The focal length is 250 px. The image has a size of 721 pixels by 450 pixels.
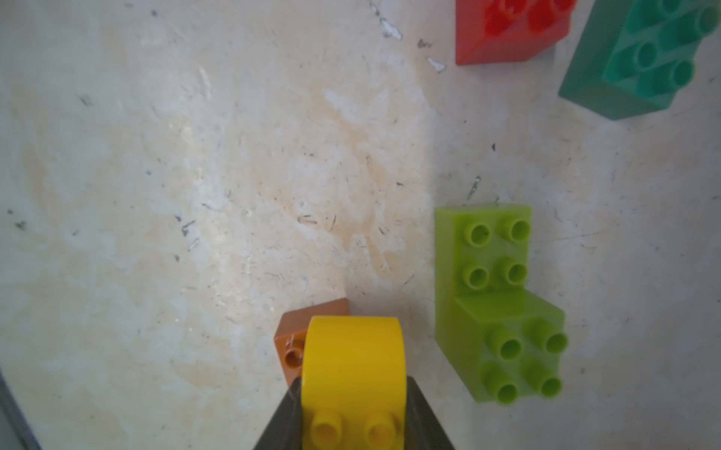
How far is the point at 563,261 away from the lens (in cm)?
12.4

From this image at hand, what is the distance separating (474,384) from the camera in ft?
0.305

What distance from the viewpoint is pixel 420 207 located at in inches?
4.47

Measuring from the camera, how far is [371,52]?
0.099 meters

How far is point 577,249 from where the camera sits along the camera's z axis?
0.124 metres

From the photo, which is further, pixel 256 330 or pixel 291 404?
pixel 256 330

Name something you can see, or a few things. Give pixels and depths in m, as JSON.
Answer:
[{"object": "yellow brick", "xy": [353, 359], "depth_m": 0.074}, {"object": "brown brick", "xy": [293, 338], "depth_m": 0.100}]

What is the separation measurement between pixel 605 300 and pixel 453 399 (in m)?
0.092

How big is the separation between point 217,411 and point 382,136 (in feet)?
0.480

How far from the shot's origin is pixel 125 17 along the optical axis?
0.297ft

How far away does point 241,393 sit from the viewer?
12.5cm

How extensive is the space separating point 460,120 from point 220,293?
0.415 ft

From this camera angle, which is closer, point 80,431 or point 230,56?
point 230,56

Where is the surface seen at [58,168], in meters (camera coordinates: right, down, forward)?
(-0.116, -0.026, 0.099)

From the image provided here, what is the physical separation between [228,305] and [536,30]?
0.506ft

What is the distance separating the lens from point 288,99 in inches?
3.95

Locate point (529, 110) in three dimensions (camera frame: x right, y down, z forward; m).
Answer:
(0.074, -0.052, 0.108)

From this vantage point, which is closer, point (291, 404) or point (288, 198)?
point (291, 404)
